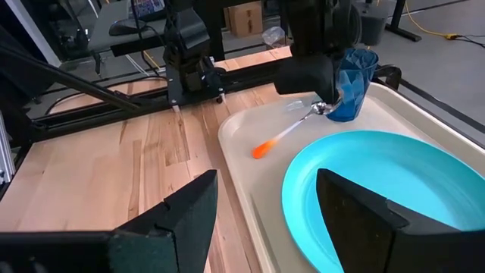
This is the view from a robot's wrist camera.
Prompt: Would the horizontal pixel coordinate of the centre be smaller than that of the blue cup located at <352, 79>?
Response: yes

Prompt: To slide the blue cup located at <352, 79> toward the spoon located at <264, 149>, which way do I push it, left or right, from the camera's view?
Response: left

